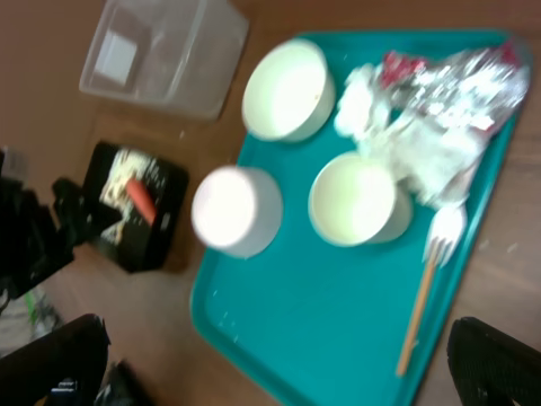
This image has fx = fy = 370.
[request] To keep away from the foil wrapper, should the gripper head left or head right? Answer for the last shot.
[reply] left
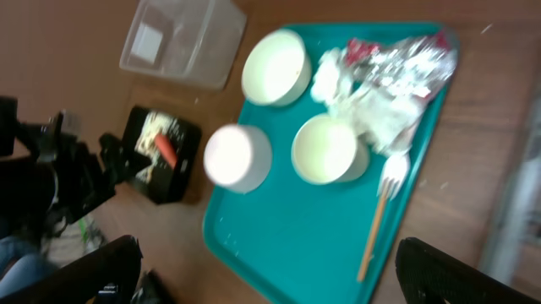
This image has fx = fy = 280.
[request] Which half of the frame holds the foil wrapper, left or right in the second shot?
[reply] right
